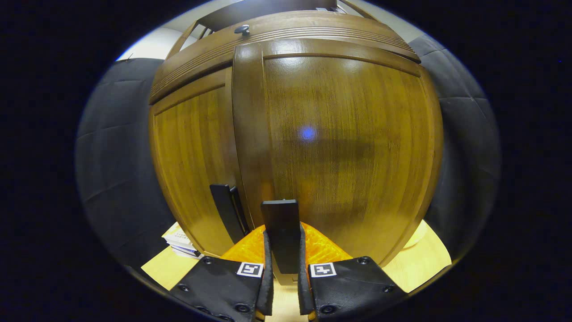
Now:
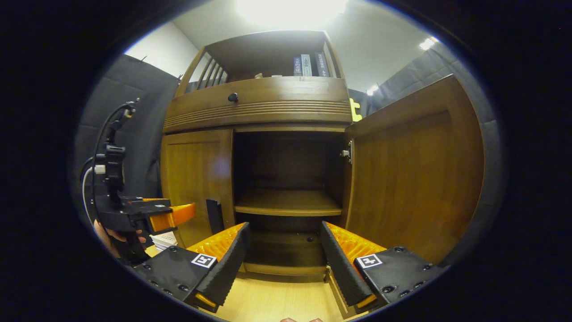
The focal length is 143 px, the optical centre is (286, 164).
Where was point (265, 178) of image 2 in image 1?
hidden
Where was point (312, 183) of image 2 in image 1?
hidden
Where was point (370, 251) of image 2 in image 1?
on the gripper
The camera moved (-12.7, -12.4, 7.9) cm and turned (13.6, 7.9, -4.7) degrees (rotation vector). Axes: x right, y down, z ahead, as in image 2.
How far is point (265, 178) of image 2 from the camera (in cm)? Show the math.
Match in image 1: hidden, so can't triangulate
Estimated depth ~ 64.2 cm
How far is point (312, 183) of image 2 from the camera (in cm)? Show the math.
Match in image 1: hidden, so can't triangulate
Estimated depth ~ 63.3 cm
